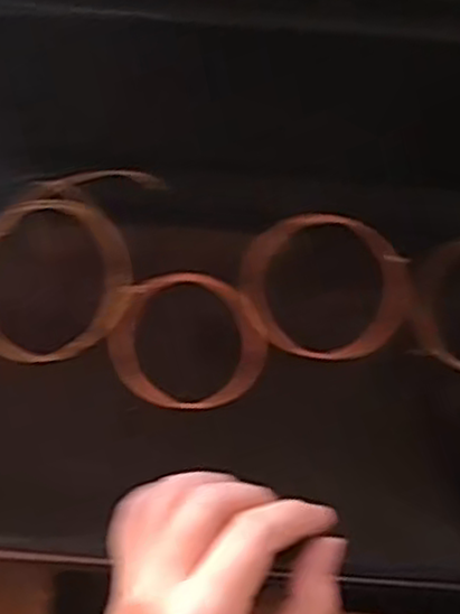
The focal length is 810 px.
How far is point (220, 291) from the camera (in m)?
0.368
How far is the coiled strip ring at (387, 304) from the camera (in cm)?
38.4
